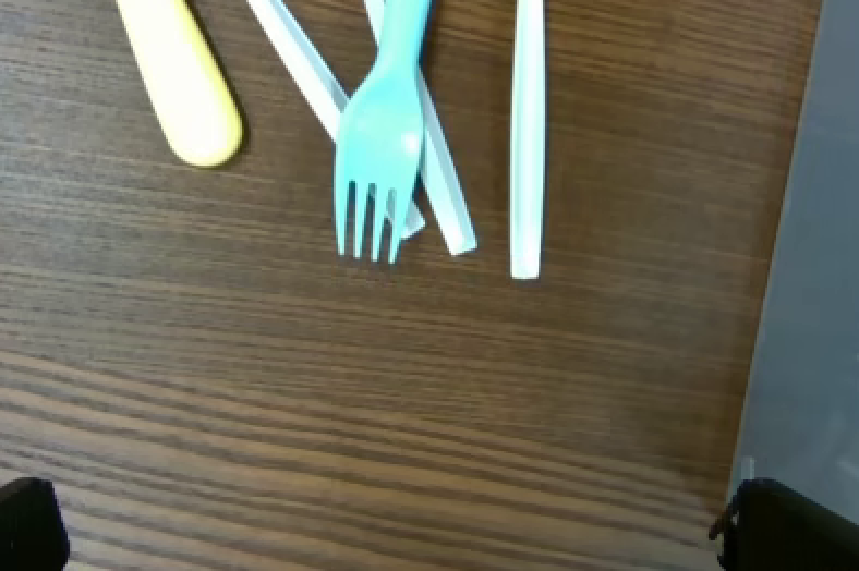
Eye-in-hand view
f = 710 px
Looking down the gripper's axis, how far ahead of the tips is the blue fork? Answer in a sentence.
In the gripper's forward direction, the gap from the tips to the blue fork measures 13.5 centimetres.

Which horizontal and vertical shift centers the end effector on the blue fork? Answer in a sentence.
To line the gripper up with the blue fork, it should move 0.4 centimetres left and 1.9 centimetres up.

